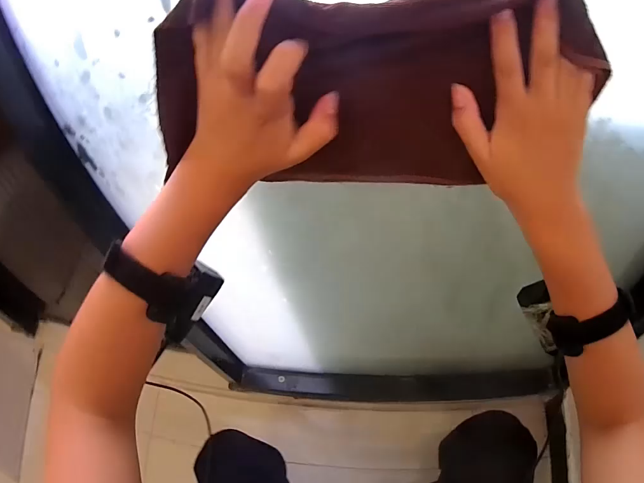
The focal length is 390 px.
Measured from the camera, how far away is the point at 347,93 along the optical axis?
0.243 meters

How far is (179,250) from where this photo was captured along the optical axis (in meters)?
0.258

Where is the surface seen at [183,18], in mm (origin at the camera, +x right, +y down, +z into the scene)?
(-88, -132, 198)

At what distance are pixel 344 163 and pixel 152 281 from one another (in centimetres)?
16.5

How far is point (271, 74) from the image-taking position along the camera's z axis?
0.191 metres

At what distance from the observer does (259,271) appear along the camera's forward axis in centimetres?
66.9

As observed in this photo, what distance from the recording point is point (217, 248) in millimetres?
681

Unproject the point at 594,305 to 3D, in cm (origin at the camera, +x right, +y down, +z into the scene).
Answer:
(20.4, 5.3, 24.1)

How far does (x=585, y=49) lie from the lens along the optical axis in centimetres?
17.3

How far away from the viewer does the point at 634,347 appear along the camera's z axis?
0.235 metres

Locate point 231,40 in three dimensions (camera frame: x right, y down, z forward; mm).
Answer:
(-49, -102, 178)

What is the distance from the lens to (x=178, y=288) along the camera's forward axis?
281 mm

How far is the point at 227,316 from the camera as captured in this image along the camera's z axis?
763 millimetres

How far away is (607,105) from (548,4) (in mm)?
112
